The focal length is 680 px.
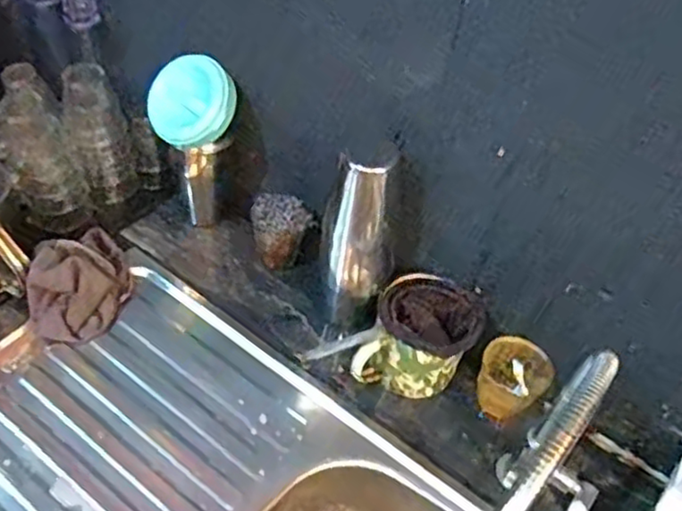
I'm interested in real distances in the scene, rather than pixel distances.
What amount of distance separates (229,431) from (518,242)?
35.7cm

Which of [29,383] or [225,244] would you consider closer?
[29,383]

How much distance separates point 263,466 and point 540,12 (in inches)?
19.38

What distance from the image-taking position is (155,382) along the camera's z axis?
74.4cm

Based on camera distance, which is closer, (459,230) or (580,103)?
(580,103)

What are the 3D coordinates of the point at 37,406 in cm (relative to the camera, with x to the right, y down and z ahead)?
(-31.9, 15.9, 69.9)

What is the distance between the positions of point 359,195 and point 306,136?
0.484 feet

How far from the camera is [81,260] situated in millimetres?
747

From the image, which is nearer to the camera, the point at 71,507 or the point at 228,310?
the point at 71,507

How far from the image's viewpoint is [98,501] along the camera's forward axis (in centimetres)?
65.1

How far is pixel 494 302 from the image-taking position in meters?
0.736

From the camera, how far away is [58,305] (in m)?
0.749

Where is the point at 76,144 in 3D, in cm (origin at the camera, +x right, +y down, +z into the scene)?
(-30.4, -12.8, 76.7)

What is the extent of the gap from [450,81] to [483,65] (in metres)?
0.034

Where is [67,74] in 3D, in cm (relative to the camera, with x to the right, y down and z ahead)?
(-31.6, -20.9, 77.2)

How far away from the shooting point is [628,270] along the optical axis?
2.024 ft

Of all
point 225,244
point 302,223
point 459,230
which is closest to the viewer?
point 459,230

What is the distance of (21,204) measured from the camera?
78.2 centimetres

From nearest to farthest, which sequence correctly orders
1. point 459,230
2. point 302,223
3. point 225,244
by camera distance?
1. point 459,230
2. point 302,223
3. point 225,244

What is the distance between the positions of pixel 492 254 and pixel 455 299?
7.7cm

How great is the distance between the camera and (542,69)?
1.901 ft

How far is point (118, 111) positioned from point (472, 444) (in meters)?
0.567

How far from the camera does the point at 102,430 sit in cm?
69.4
